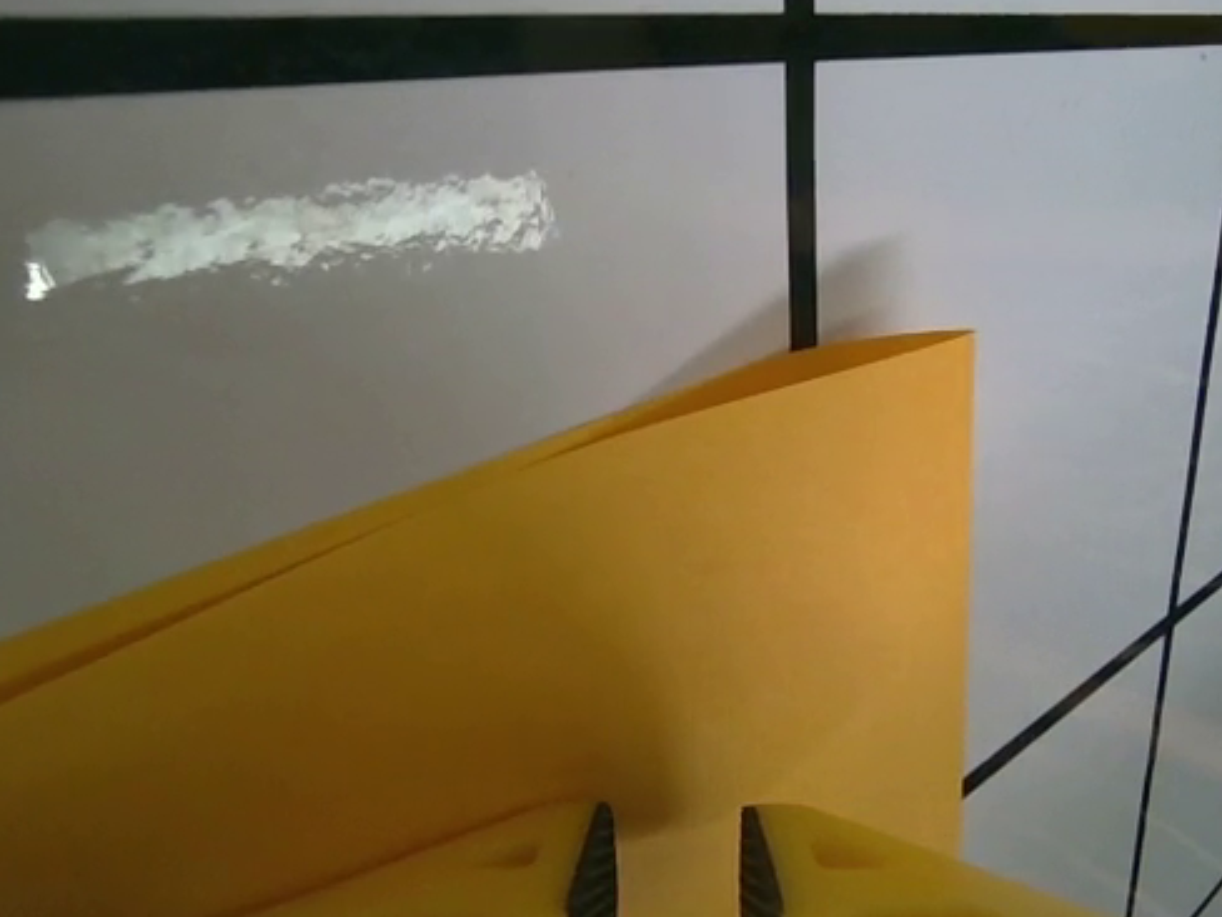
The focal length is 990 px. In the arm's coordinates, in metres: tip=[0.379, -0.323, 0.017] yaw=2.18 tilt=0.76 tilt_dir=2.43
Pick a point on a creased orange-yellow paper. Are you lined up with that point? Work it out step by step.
Creased orange-yellow paper: at (682, 612)
Where the gripper would land if lowered vertically: (652, 830)
Gap right in the picture ~ 0.003 m
Gap up in the picture ~ 0.022 m
Picture right, in the arm's axes = (cos(yaw), sin(yaw)) = (cos(2.18), sin(2.18)) = (-0.572, 0.820)
Picture up, in the arm's axes = (-sin(yaw), cos(yaw)) = (-0.820, -0.572)
Move = gap right * picture right + gap up * picture up = 0.003 * (-0.572, 0.820) + 0.022 * (-0.820, -0.572) = (-0.020, -0.010) m
Goal = tip + move = (0.379, -0.323) + (-0.020, -0.010) = (0.359, -0.333) m
Length of the move = sqrt((-0.020)**2 + (-0.010)**2) = 0.022 m
Lined up (within 0.02 m)? 0.022 >= 0.02, so no
